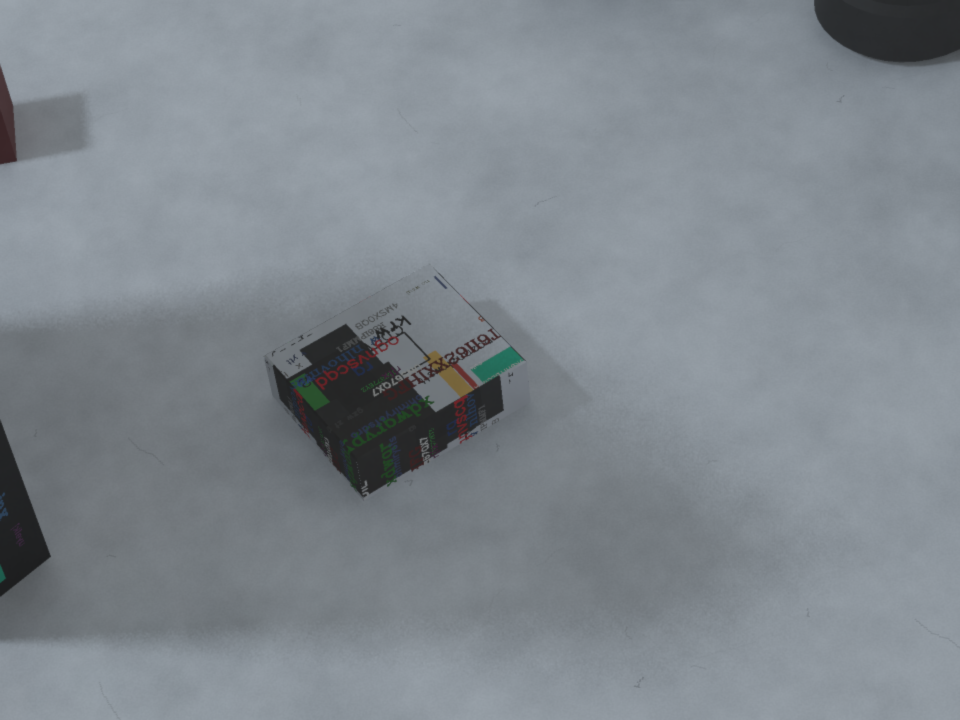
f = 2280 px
Prompt: Between the surface at 939,36 and the box at 397,380, what's the distance (inches)?
Response: 13 inches

Prompt: depth of the surface at 305,294
In inches, please.
Response: 40 inches

Prompt: For this image, determine the depth of the box at 397,380. In inches, please.
Response: 37 inches

Prompt: Depth estimate for the surface at 234,300, please. In inches, please.
Response: 40 inches

Prompt: What's the as-the-crow-flies distance from the surface at 234,300 to the surface at 340,394 (inches)?
Response: 4 inches

Prompt: the depth at the surface at 360,413 (inches)?
Response: 37 inches

Prompt: Depth reading at the surface at 340,394 (inches)?
Response: 37 inches

